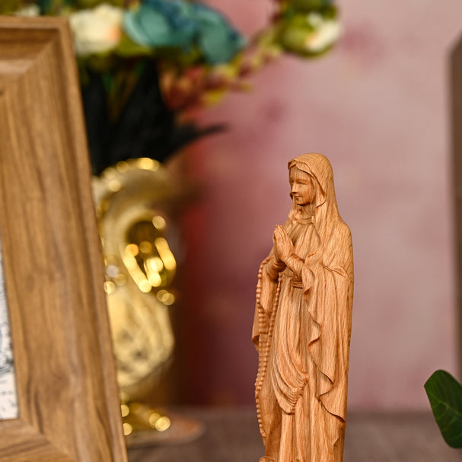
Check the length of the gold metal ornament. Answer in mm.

152 mm end to end.

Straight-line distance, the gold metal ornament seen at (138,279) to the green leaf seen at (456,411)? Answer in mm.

~308 mm

